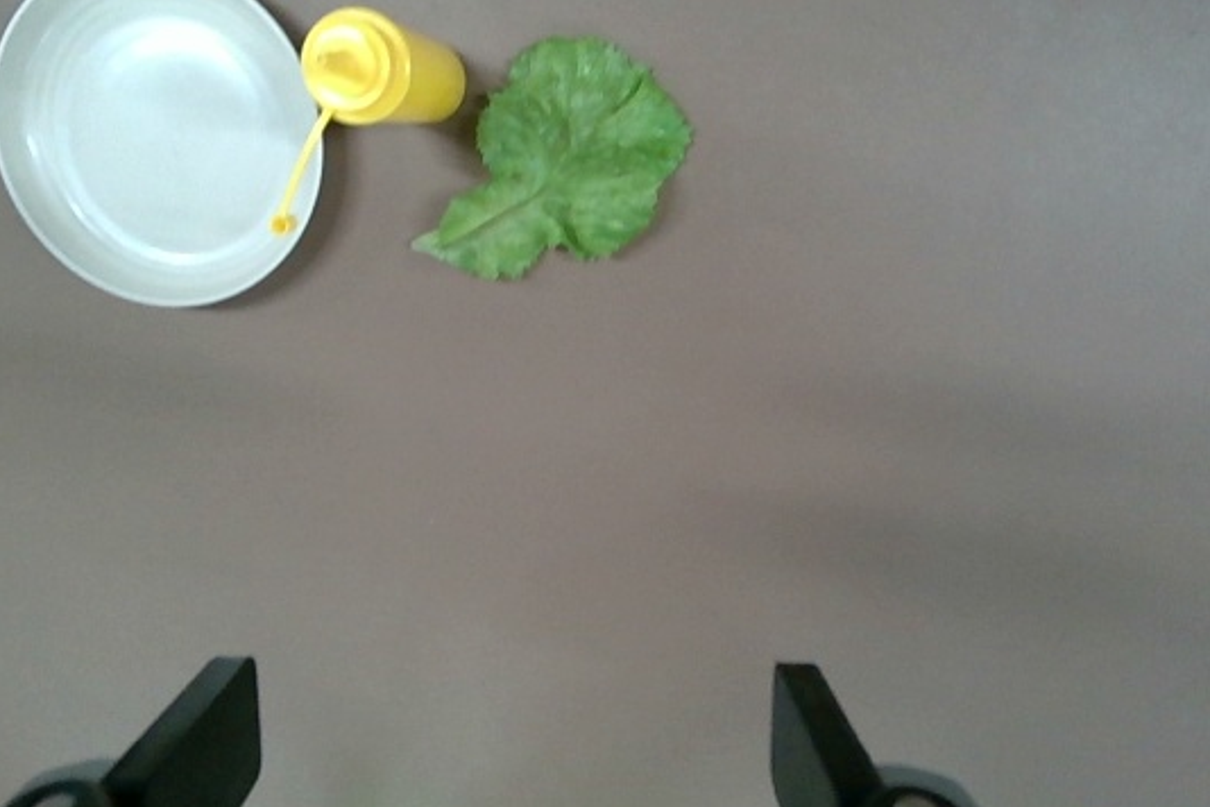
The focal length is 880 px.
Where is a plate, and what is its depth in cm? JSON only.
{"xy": [150, 105], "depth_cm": 51.9}
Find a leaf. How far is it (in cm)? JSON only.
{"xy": [583, 139], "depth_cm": 49.5}
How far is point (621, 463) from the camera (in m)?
0.56
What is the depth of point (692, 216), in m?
0.51
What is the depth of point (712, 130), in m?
0.50
